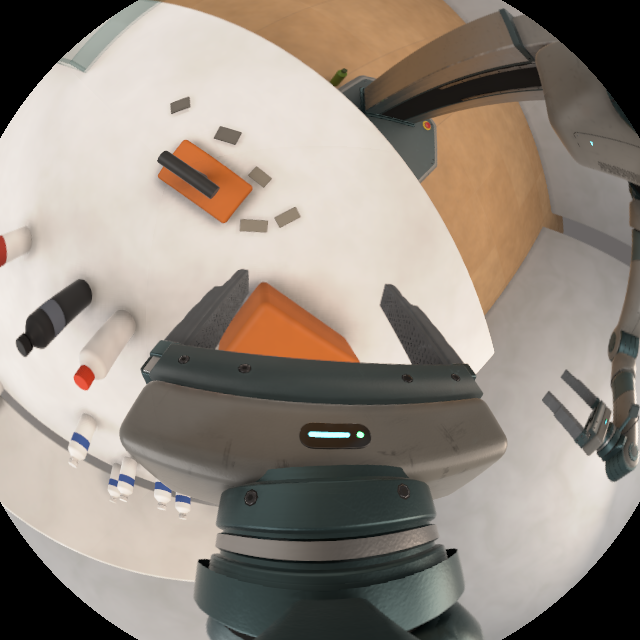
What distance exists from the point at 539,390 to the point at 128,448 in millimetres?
2132

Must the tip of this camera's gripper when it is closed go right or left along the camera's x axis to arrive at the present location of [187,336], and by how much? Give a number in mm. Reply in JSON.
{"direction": "left", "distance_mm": 63}

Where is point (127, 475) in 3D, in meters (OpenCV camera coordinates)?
(-0.652, 0.526, 0.410)

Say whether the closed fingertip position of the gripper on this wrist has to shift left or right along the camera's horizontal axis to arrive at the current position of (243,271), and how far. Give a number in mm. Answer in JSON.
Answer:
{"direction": "left", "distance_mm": 66}

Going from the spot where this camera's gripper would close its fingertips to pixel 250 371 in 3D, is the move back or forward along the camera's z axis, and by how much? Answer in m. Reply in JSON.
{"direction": "back", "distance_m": 0.135}

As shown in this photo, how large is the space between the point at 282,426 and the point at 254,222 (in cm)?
29.6

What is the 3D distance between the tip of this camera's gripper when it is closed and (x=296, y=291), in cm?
15.7

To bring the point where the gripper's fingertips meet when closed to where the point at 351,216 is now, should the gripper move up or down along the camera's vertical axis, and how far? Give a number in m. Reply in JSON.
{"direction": "up", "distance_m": 0.131}

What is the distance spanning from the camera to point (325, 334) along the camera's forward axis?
0.338 m

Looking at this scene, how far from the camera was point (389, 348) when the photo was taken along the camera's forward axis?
1.586ft

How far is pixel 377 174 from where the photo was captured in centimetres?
29.1

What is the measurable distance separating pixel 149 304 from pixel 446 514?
2.201 m

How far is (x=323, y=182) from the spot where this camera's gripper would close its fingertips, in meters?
0.186

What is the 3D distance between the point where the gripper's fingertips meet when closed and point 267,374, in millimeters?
145

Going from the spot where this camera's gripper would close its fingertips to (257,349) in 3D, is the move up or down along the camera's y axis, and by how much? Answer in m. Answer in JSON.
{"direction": "down", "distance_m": 0.070}

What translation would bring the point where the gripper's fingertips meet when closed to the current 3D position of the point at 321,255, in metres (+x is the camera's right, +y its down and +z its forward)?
(0.005, -0.071, 0.133)

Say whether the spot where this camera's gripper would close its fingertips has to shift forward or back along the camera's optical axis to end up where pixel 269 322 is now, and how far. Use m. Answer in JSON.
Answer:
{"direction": "forward", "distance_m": 0.065}

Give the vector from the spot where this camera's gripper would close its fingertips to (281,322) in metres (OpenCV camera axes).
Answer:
(-0.045, 0.034, 0.070)

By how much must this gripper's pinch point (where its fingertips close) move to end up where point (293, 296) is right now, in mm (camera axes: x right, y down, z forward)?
(-40, -8, 155)

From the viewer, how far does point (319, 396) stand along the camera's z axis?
0.215 feet
